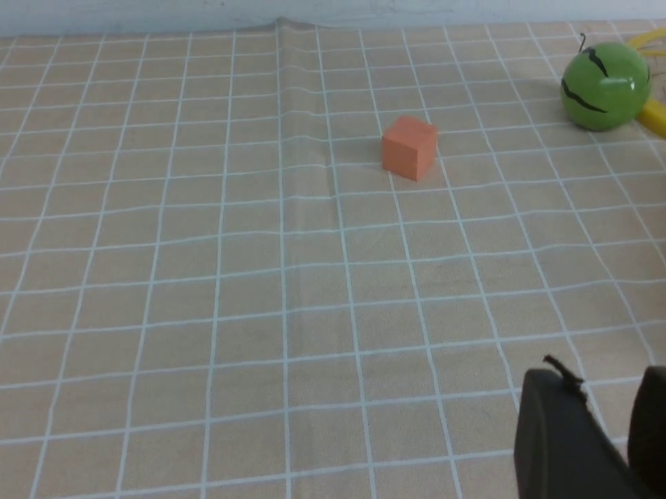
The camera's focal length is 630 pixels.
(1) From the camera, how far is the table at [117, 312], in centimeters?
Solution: 44.5 cm
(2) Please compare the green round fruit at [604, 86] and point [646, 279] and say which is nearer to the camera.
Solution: point [646, 279]
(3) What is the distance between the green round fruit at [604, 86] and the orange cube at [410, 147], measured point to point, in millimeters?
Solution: 179 mm
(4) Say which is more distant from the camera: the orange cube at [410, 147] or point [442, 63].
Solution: point [442, 63]
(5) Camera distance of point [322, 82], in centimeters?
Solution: 63.8 cm
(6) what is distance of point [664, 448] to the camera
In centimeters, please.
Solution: 9.8 cm
